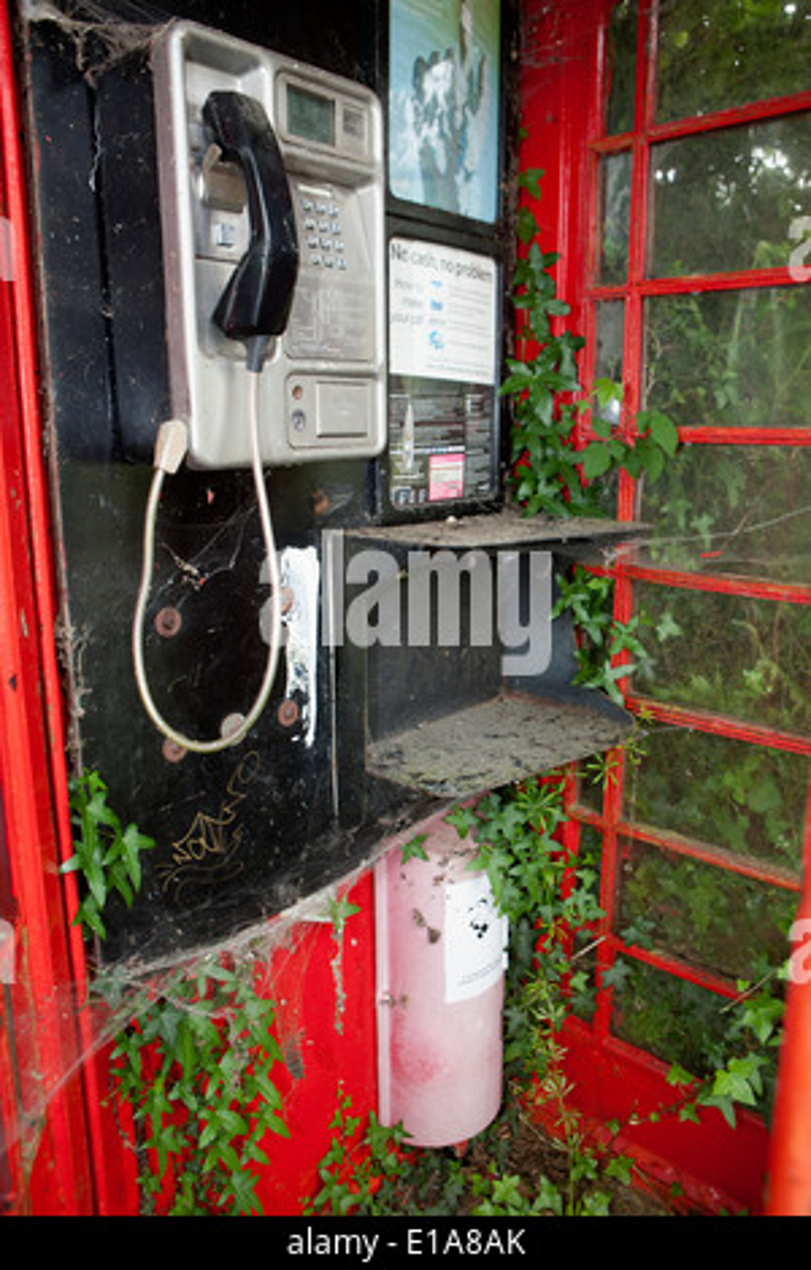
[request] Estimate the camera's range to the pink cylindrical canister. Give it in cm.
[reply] 140.3 cm.
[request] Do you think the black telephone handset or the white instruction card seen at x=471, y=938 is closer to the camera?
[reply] The black telephone handset.
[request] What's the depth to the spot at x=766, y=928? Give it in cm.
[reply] 135.0 cm.
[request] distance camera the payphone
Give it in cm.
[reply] 93.9 cm.
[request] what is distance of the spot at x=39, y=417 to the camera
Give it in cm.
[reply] 96.6 cm.
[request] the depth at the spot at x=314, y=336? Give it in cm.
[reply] 104.5 cm.
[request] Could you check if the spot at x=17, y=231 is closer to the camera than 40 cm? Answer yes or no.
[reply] No.
